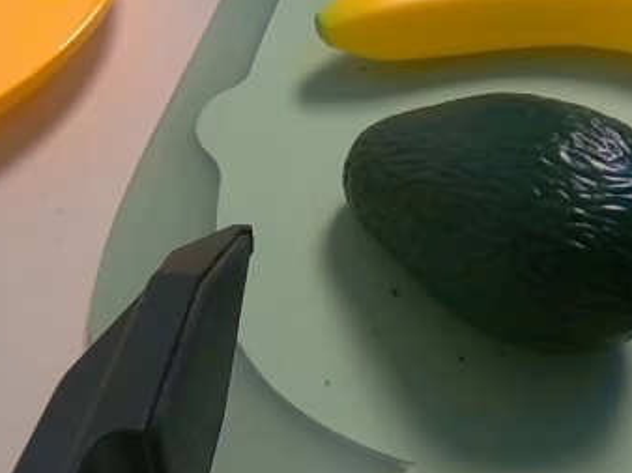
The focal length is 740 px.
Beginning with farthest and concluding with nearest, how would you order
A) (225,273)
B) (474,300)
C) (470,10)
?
(470,10)
(474,300)
(225,273)

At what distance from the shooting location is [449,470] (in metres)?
0.161

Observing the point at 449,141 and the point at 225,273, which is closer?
the point at 225,273

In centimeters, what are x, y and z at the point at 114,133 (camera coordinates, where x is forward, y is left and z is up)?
(23.9, 6.3, 3.3)

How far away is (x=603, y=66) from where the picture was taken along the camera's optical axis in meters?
0.232

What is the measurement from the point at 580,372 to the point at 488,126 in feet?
0.211

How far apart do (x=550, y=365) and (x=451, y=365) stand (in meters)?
0.024

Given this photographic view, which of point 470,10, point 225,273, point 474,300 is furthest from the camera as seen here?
point 470,10

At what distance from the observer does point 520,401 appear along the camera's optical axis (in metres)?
0.168

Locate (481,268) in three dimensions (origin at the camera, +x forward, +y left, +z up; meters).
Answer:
(0.148, -0.034, -0.006)

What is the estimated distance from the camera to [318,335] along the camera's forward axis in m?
0.186

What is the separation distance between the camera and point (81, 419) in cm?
8.2

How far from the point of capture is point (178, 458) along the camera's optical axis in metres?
0.089

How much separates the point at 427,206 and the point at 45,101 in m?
0.152

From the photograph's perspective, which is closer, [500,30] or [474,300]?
[474,300]

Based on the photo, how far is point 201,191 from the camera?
0.219m

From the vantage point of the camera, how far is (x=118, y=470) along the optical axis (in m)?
0.083

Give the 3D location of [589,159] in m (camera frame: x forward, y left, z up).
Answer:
(0.139, -0.053, 0.015)

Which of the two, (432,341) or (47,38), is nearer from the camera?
(432,341)

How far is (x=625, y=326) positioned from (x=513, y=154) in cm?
4.2

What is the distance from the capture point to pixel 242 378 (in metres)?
0.181

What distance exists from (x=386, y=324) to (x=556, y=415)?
4.6 centimetres

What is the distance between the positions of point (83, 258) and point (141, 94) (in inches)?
2.60
